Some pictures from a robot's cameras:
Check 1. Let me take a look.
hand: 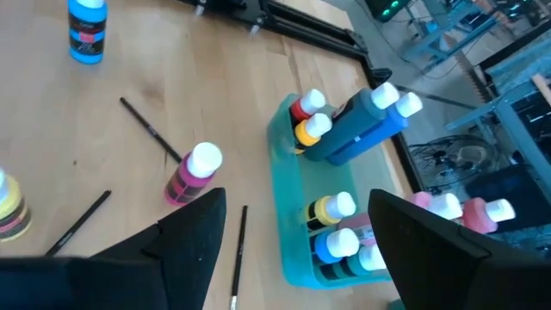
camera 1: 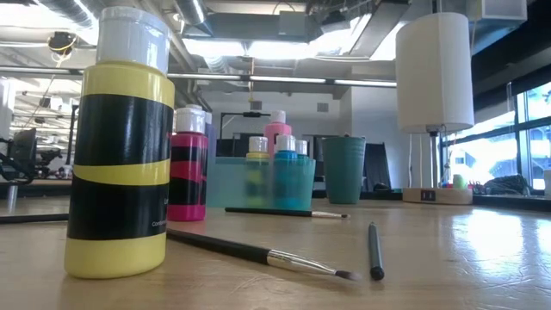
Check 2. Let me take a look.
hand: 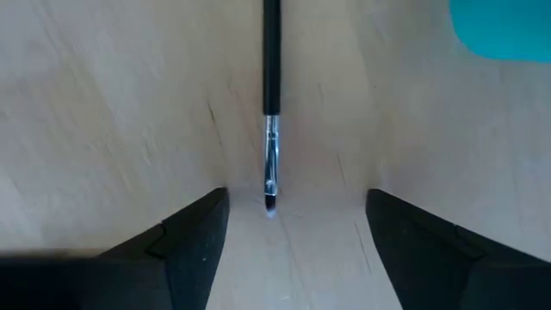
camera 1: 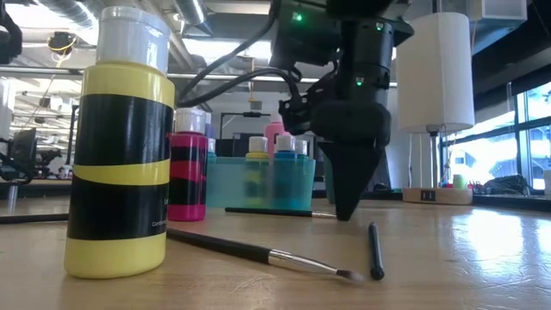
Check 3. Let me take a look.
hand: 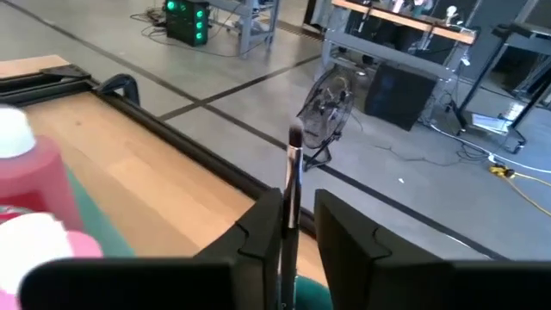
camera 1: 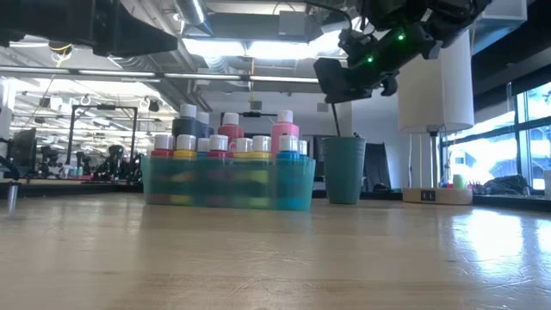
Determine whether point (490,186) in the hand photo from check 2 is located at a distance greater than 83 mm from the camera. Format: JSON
{"value": true}

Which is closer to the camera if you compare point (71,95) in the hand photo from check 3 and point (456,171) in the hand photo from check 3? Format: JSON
{"value": "point (71,95) in the hand photo from check 3"}

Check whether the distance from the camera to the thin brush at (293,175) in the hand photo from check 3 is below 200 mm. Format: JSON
{"value": true}

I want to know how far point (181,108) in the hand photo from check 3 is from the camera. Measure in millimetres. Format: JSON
{"value_mm": 2176}

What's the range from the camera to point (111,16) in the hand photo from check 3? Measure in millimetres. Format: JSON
{"value_mm": 3604}

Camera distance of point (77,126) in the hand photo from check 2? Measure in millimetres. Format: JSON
{"value_mm": 103}

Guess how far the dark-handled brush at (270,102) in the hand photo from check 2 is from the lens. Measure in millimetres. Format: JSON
{"value_mm": 98}

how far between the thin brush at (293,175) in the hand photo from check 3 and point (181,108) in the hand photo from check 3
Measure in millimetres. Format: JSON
{"value_mm": 2234}

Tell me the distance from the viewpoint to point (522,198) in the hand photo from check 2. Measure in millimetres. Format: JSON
{"value_mm": 110}

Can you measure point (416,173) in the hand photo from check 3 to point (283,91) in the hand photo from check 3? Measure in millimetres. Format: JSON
{"value_mm": 1407}

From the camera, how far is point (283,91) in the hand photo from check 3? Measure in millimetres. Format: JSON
{"value_mm": 2750}

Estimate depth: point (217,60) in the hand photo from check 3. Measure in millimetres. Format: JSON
{"value_mm": 3095}

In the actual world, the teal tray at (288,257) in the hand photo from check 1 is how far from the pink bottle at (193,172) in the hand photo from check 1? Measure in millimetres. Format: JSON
{"value_mm": 165}

